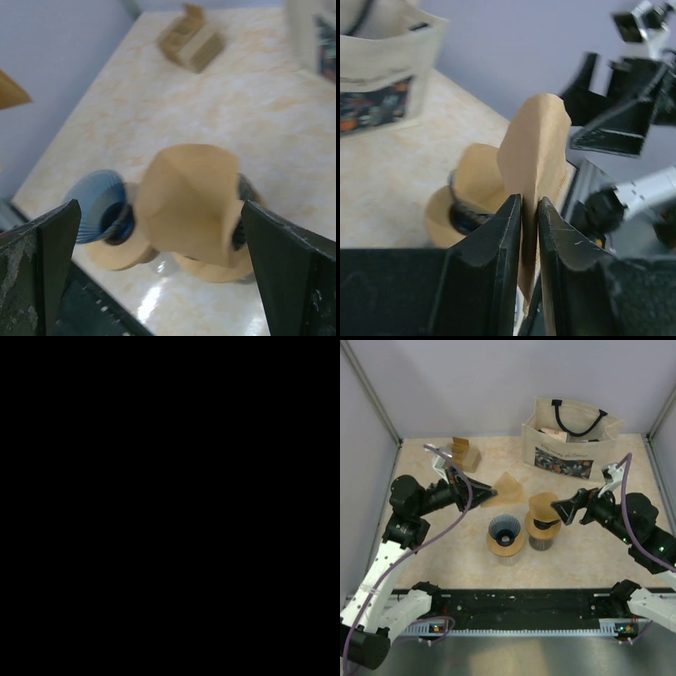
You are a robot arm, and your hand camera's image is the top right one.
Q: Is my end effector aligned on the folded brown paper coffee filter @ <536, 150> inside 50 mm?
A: yes
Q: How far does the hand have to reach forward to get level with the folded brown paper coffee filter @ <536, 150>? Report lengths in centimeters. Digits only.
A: 1.7
